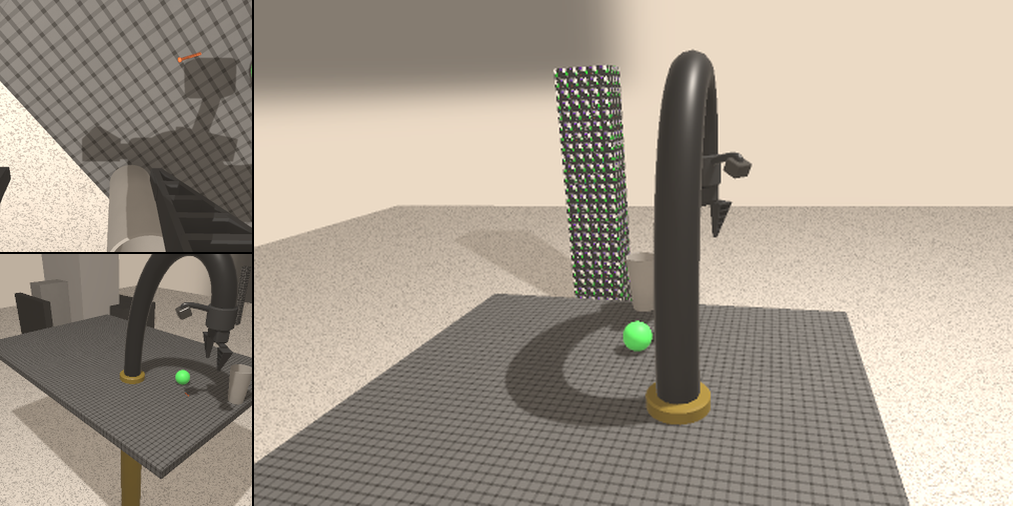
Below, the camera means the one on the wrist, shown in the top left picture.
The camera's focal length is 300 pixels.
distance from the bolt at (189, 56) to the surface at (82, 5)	108 mm.
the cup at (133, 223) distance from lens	244 mm.
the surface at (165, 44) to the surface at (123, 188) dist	141 mm.
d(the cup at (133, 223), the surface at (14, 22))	200 mm.
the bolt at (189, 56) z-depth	288 mm.
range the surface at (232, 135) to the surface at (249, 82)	58 mm.
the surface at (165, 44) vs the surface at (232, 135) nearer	The surface at (165, 44).
